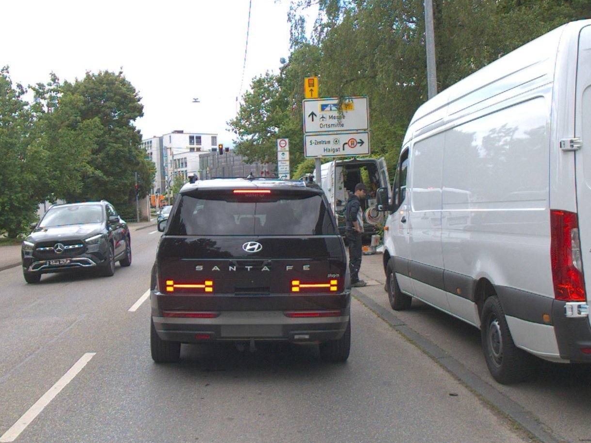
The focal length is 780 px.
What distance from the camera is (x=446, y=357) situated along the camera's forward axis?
7.68 meters

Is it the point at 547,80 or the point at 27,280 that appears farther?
the point at 27,280

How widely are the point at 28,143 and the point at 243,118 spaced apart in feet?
104

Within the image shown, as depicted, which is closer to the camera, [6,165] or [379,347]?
[379,347]

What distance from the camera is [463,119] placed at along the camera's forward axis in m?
7.58

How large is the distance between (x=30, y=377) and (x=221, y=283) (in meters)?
1.95

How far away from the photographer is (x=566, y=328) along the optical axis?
214 inches

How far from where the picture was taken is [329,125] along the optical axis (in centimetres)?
2410

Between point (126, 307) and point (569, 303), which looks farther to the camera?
point (126, 307)

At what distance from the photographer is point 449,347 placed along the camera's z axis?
8115 mm

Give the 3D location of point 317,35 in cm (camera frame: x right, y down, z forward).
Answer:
(75, -600, 2638)

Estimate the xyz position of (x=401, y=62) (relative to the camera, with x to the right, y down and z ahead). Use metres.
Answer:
(2.82, -4.05, 20.96)

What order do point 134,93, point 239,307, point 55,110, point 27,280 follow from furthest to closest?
point 134,93
point 55,110
point 27,280
point 239,307

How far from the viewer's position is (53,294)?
44.4 ft

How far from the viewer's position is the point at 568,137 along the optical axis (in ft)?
17.1

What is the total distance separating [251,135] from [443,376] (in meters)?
60.2

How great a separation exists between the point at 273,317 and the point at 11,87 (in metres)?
32.2

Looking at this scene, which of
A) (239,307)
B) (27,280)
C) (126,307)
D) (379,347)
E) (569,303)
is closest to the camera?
(569,303)

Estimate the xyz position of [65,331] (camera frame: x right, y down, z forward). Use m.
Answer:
(-2.71, 1.23, 9.14)

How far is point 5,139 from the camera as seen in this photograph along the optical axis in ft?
104

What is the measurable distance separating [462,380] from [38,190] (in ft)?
104

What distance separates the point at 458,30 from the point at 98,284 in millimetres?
11176

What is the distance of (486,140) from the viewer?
679 centimetres
